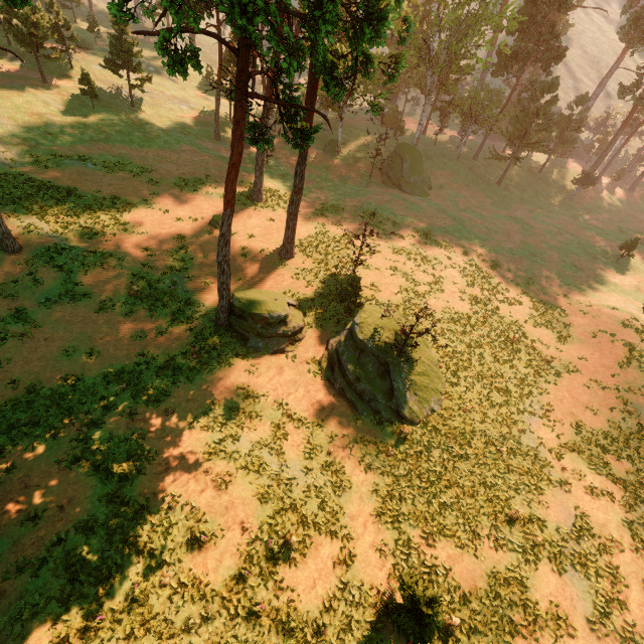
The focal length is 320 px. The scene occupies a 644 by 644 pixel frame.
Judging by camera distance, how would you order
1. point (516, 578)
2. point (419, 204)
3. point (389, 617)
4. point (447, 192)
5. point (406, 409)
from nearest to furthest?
1. point (389, 617)
2. point (516, 578)
3. point (406, 409)
4. point (419, 204)
5. point (447, 192)

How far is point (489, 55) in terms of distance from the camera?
56875 mm

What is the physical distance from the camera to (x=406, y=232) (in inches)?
1396

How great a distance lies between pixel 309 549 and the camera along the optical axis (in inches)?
506

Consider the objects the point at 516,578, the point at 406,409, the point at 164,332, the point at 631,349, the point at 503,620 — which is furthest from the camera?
the point at 631,349

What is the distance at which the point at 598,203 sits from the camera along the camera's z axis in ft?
176

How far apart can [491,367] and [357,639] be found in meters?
17.5

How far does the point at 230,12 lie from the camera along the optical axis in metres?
8.95

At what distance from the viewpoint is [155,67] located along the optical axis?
51.6m

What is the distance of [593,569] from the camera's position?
1404cm

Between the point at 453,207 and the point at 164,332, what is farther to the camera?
the point at 453,207

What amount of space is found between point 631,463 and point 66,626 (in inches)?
1055

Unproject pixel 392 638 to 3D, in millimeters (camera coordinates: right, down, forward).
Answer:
(2535, 11310, 11508)

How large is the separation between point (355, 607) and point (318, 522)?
3.02 meters

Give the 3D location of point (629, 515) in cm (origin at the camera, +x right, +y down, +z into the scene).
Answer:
(1530, 964, 1603)

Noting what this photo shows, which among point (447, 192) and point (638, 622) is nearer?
point (638, 622)

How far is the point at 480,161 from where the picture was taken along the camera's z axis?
178ft

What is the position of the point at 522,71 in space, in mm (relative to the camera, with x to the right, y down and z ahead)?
(27938, -34800, 44812)

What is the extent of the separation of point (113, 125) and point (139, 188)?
12307 millimetres

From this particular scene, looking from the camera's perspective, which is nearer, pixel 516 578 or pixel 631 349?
pixel 516 578

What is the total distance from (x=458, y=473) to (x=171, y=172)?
35.7m

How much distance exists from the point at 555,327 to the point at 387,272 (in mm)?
14985

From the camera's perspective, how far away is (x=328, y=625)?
11.3 meters
